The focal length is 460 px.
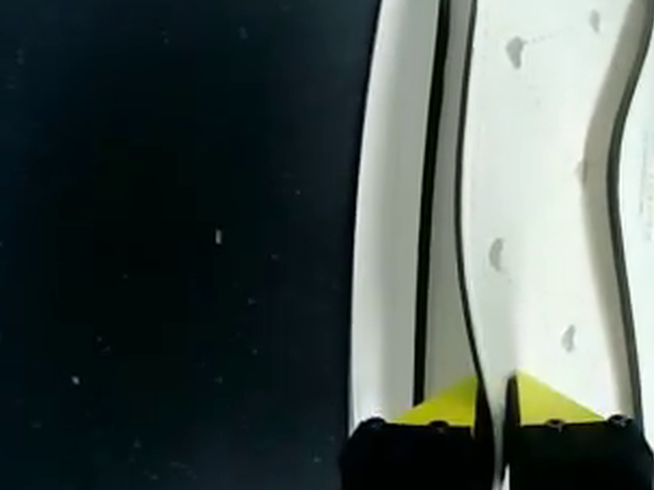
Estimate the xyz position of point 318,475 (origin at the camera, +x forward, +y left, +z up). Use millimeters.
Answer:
(138, 8, -75)

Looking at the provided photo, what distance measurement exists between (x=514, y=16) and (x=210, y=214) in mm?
95

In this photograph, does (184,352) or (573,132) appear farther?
(184,352)

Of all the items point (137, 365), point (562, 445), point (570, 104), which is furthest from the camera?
point (137, 365)

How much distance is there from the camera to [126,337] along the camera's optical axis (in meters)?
0.12

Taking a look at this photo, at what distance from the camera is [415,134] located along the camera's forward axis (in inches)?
5.50

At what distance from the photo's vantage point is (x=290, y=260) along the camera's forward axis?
135mm

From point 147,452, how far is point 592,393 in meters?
0.13

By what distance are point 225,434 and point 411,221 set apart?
0.09 m

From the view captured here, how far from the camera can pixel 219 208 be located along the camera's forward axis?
0.13 meters

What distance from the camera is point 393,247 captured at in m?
0.14

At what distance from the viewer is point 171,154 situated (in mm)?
123

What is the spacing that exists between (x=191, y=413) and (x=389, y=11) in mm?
139

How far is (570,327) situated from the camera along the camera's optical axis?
4.20 inches

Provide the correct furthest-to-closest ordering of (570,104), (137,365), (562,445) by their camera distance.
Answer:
(137,365)
(570,104)
(562,445)

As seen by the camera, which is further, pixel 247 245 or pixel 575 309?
pixel 247 245

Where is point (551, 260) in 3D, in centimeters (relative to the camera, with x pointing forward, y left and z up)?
(10.3, -5.5, -0.4)

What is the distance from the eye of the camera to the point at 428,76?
140 millimetres

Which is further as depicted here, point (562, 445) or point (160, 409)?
point (160, 409)

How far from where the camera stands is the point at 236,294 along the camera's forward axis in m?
0.13

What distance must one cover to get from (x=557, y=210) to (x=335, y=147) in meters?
0.07

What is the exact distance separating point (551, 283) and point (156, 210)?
0.11 metres

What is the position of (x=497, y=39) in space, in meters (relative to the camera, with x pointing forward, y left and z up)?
(0.091, -0.036, 0.047)
